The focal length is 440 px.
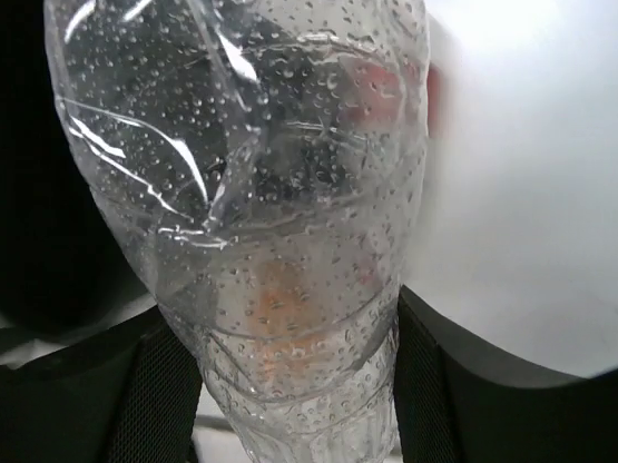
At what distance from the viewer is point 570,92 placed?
1.045ft

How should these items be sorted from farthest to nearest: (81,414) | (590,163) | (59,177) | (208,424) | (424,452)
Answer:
(208,424) > (59,177) > (590,163) > (424,452) > (81,414)

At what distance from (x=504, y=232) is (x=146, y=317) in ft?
1.073

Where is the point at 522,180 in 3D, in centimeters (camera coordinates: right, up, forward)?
(17.2, 4.1, 34.6)

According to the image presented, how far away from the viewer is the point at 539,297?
14.05 inches

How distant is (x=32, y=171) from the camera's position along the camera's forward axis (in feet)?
1.098

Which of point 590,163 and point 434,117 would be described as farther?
point 434,117

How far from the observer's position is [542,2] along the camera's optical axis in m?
0.316

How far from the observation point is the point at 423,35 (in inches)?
14.12

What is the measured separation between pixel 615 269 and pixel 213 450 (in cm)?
52.8

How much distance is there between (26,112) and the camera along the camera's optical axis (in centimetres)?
32.8

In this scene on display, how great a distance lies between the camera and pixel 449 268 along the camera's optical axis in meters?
0.390

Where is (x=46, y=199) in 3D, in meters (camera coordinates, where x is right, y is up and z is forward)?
(-0.202, 0.024, 0.338)

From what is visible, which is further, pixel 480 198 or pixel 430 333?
pixel 480 198

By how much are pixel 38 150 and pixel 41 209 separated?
4.6 cm

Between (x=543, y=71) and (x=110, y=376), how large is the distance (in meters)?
0.359

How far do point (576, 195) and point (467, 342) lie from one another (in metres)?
0.301

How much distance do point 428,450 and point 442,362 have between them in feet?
0.061

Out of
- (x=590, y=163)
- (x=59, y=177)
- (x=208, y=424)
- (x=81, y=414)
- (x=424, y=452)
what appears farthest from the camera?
(x=208, y=424)

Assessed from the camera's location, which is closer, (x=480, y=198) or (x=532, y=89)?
(x=532, y=89)

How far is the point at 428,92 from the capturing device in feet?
1.211

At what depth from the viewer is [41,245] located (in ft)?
1.042

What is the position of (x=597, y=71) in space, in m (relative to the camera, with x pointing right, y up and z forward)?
(0.209, 0.116, 0.308)
